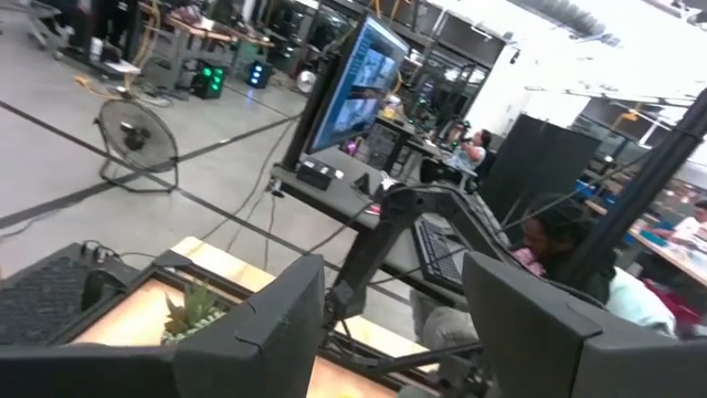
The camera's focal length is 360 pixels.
depth of the spot at (28, 121)
About 276.1 centimeters.

Range to the spot at (650, 167)?
About 56.9 centimeters.

What's the z-distance of the spot at (84, 173) from the camera?
About 249.9 centimeters.

How far is it from the spot at (55, 272) over to the spot at (183, 291)?
About 51.8 centimeters.

